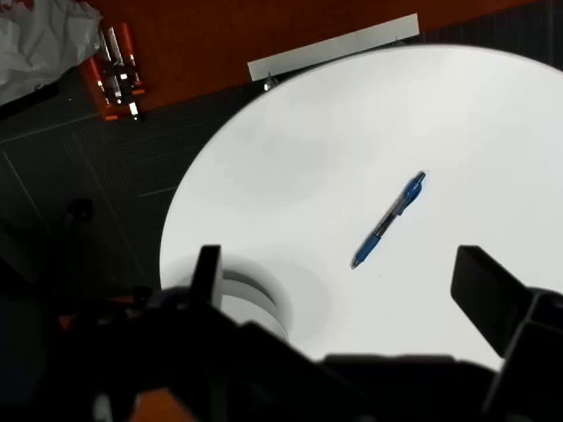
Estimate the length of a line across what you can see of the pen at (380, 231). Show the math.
True size ≈ 13.3 cm
Endpoints: (353, 268), (425, 173)
Size in the image = √((425 - 353)² + (268 - 173)²) = 119 px
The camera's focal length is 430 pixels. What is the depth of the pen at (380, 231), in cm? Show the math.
Distance from the camera = focal length × true size / size in the image = 430 × 13.3 / 119 = 48.1 cm
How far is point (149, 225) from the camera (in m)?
1.421
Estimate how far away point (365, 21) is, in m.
1.092
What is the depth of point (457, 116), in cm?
42.5
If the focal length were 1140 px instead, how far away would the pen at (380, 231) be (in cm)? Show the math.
Distance from the camera = focal length × true size / size in the image = 1140 × 13.3 / 119 = 127.4 cm
